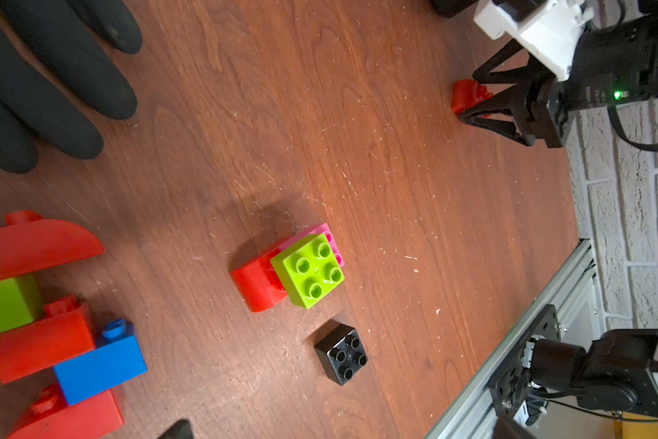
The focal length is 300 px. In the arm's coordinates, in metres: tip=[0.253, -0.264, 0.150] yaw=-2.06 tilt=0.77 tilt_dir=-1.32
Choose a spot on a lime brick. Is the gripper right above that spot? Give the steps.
Lime brick: at (308, 270)
Where the gripper would land: (229, 336)
Offset right in the picture ≈ 0.027 m
Offset up in the picture ≈ 0.043 m
Picture right, in the arm's axes = (cos(yaw), sin(yaw)) = (cos(-2.06), sin(-2.06)) = (-0.470, -0.883)
Picture up, in the arm's axes = (-sin(yaw), cos(yaw)) = (0.883, -0.470)
Move = offset right × picture right + offset up × picture up = 0.027 × (-0.470, -0.883) + 0.043 × (0.883, -0.470) = (0.025, -0.044) m
Goal = tip + move = (0.253, -0.264) + (0.025, -0.044) = (0.278, -0.308) m
Distance to move = √(0.025² + (-0.044)²) = 0.051 m
Lined up (within 0.02 m)? 0.051 ≥ 0.02, so no
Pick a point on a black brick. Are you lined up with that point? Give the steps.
Black brick: at (340, 353)
Where the gripper would land: (229, 336)
Offset right in the picture ≈ 0.079 m
Offset up in the picture ≈ -0.020 m
Picture right, in the arm's axes = (cos(yaw), sin(yaw)) = (cos(-2.06), sin(-2.06)) = (-0.470, -0.883)
Picture up, in the arm's axes = (-sin(yaw), cos(yaw)) = (0.883, -0.470)
Move = offset right × picture right + offset up × picture up = 0.079 × (-0.470, -0.883) + (-0.020) × (0.883, -0.470) = (-0.055, -0.060) m
Goal = tip + move = (0.253, -0.264) + (-0.055, -0.060) = (0.198, -0.324) m
Distance to move = √((-0.055)² + (-0.060)²) = 0.081 m
Lined up (within 0.02 m)? 0.081 ≥ 0.02, so no
